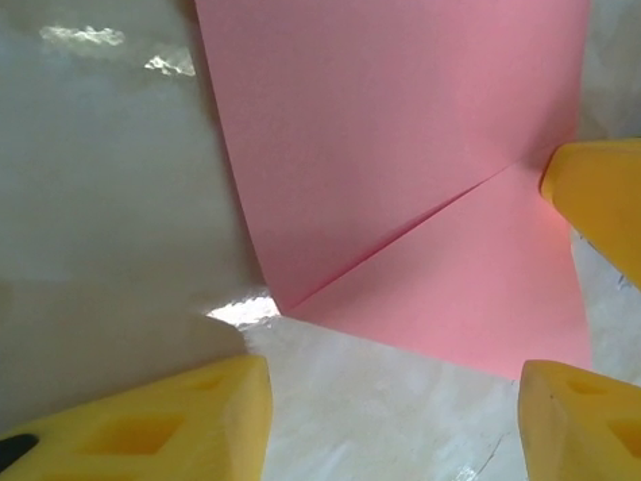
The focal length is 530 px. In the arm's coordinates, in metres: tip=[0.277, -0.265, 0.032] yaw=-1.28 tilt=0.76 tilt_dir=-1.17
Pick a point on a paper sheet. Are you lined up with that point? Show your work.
Paper sheet: pixel (401, 64)
Spot straight below the gripper: (333, 335)
Offset right in the picture ≈ 0.017 m
Offset up in the picture ≈ 0.052 m
Picture right, in the arm's axes = (cos(yaw), sin(yaw)) = (cos(-1.28), sin(-1.28)) = (0.287, -0.958)
Picture up, in the arm's axes = (-sin(yaw), cos(yaw)) = (0.958, 0.287)
Move = offset right × picture right + offset up × picture up = 0.017 × (0.287, -0.958) + 0.052 × (0.958, 0.287) = (0.055, -0.001) m
Target = tip + move = (0.277, -0.265) + (0.055, -0.001) = (0.332, -0.266) m
Distance to move = √(0.055² + (-0.001)²) = 0.055 m
Lined up (within 0.02 m)? 0.055 ≥ 0.02, so no
